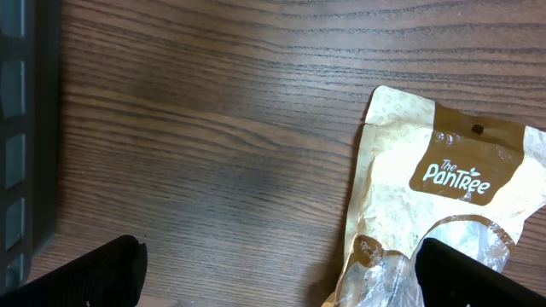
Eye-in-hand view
Is the packet inside 21 cm of the manipulator's finger tips? Return a boolean.
true
